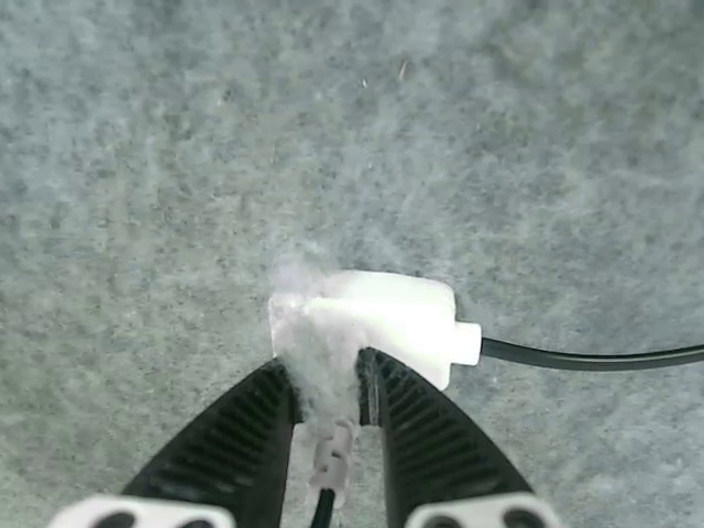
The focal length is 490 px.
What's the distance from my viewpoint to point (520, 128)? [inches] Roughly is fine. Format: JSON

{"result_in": 5}

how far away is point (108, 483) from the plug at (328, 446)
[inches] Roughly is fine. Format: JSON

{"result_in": 5}

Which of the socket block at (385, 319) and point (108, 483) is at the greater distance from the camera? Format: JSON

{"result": "point (108, 483)"}

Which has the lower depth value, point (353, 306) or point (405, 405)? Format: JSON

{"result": "point (405, 405)"}

